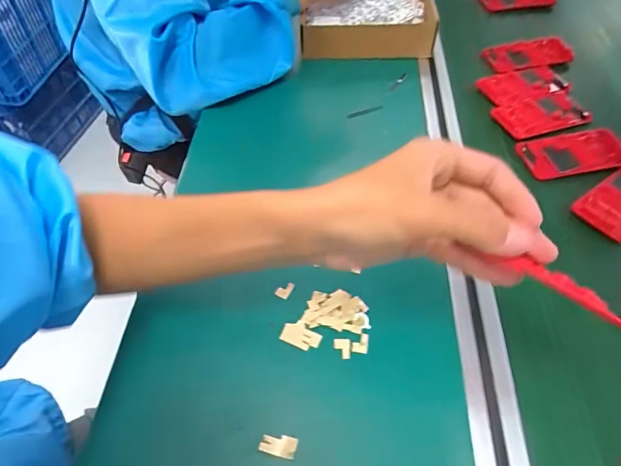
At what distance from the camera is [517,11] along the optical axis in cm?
77.7

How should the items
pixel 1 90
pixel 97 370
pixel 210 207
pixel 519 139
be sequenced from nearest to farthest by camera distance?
pixel 210 207 < pixel 519 139 < pixel 97 370 < pixel 1 90

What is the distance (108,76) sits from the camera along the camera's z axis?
70.2cm

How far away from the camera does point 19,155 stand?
294mm

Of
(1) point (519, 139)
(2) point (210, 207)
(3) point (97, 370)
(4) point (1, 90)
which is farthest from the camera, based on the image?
(4) point (1, 90)

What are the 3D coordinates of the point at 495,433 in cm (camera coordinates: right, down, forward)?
(14.2, 15.5, 33.1)

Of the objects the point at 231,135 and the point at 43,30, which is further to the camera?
the point at 43,30

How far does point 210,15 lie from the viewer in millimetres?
583

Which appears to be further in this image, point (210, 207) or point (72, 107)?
point (72, 107)

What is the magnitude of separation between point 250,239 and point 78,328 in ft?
2.389

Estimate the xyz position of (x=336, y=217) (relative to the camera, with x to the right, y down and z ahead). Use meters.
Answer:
(0.015, -0.009, 0.254)

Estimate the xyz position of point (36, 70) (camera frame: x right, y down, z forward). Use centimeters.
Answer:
(-84.9, -50.2, 130.8)

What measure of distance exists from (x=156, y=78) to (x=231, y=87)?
0.102 metres

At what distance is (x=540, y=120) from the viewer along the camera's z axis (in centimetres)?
56.1

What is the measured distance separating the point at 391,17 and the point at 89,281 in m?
0.591

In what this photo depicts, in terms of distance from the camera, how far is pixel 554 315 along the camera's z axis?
0.357m

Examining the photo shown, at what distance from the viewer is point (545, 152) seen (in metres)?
0.526

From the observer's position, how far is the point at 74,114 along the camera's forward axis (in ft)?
5.418

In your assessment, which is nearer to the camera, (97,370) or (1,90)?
(97,370)

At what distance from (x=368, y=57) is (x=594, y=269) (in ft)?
1.436

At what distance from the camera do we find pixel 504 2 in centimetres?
76.9

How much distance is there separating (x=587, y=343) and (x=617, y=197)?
0.679 ft

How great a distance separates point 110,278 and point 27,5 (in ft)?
4.343
